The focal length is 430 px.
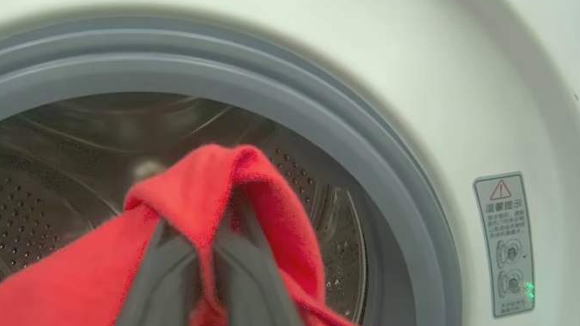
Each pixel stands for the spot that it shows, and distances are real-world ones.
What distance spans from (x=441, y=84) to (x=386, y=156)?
0.135 ft

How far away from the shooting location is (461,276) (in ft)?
0.820

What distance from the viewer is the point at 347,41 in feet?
0.618

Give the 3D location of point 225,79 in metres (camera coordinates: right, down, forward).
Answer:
(-0.027, -0.035, 0.174)

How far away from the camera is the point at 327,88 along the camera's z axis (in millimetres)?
190

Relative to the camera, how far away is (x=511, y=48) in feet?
0.666

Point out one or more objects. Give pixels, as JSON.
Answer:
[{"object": "steel drum", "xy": [16, 199]}]

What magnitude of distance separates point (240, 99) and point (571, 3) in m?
0.151

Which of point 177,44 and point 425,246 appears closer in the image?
point 177,44

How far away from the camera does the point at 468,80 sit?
21.0 centimetres

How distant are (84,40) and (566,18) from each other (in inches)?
8.17

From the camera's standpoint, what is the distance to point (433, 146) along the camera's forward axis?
218 millimetres

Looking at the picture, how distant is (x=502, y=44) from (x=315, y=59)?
0.275 ft

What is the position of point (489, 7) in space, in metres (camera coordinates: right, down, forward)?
(0.085, -0.067, 0.191)

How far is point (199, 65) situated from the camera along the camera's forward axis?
6.60 inches

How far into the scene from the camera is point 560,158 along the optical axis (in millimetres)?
232

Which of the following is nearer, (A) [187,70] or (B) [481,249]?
(A) [187,70]

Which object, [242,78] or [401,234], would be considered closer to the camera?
[242,78]
